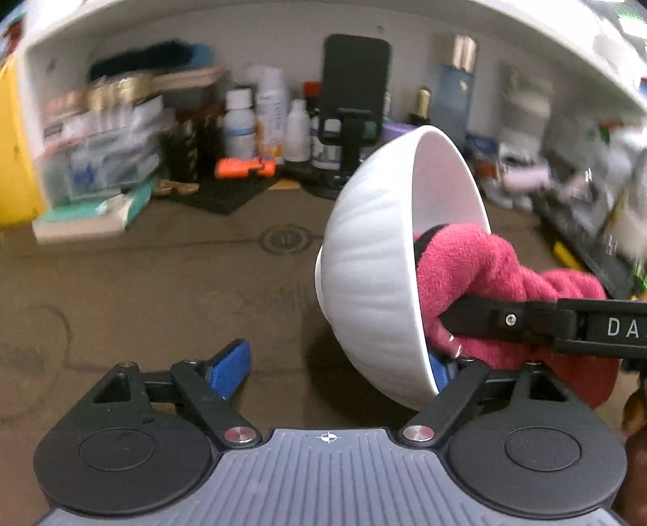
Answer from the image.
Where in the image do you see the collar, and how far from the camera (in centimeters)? I don't see the collar anywhere in the frame.
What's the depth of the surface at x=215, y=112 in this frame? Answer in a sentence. That's 31.8 centimetres.
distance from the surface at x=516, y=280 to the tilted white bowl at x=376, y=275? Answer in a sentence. My estimate is 8.3 centimetres.
